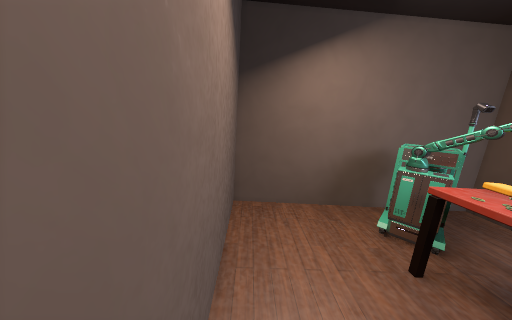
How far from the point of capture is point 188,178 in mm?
569

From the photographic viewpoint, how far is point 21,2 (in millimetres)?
141

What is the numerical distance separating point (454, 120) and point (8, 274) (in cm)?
386.0

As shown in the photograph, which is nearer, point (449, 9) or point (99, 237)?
point (99, 237)

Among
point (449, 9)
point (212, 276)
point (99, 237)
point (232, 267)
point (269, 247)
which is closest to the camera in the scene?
point (99, 237)

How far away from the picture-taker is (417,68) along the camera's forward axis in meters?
2.39

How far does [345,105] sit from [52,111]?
276.5cm

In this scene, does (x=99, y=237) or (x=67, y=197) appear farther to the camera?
(x=99, y=237)

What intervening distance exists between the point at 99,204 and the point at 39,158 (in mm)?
89

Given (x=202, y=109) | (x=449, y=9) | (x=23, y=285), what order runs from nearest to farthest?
(x=23, y=285), (x=202, y=109), (x=449, y=9)

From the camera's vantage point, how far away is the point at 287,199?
2.72m

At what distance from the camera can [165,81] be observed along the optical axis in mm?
383

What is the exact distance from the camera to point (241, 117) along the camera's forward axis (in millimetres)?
2450

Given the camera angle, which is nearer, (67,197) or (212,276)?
(67,197)

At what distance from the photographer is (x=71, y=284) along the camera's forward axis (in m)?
0.20

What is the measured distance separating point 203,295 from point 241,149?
1829 mm

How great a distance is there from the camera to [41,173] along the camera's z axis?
16.2cm

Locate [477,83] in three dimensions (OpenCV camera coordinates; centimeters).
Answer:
(296.5, -102.4, 245.1)

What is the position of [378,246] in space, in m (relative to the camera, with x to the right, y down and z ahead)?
(1.240, 0.876, 1.853)

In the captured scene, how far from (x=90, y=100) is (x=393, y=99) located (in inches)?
123.12

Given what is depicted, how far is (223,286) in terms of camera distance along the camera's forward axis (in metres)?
1.30

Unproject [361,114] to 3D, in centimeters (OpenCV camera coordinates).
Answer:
(143.5, -61.9, 249.0)

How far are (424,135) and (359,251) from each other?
2.02m
